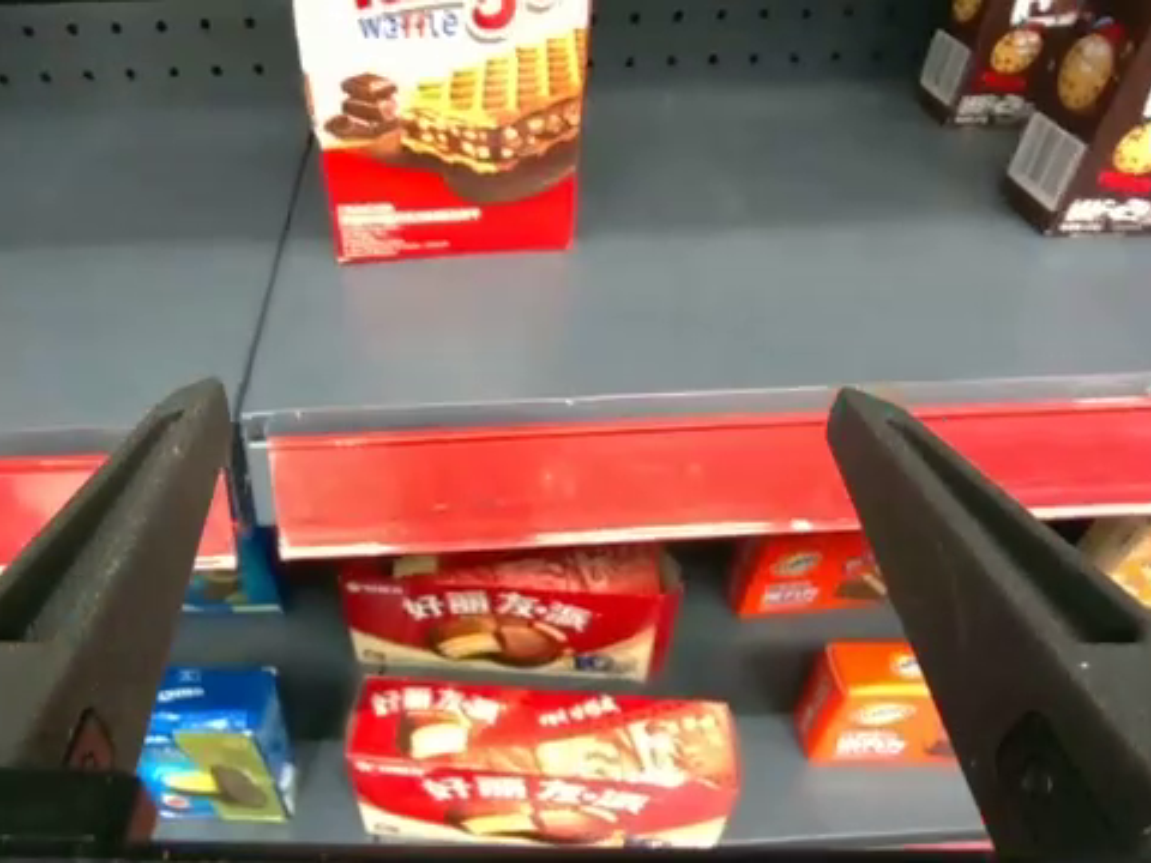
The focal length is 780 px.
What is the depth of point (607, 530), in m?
0.27
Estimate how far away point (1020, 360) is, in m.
0.27
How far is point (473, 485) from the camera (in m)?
0.27
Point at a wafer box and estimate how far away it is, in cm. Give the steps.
Pixel: (442, 80)
Opposite edges: (315, 130), (579, 130)
Apparent size = 579 − 315 = 264 px
Real size ≈ 10.3 cm
Distance from the camera = focal length × real size ÷ apparent size = 780 × 10.3 ÷ 264 = 30.4 cm
